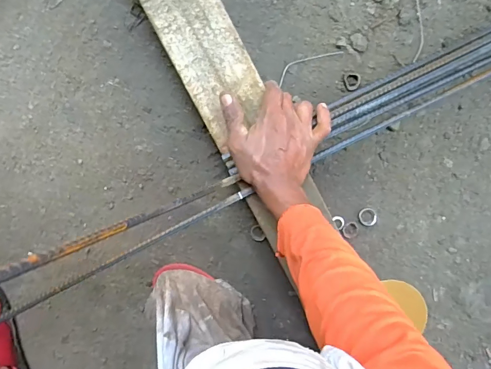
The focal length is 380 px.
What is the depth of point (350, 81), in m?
0.565
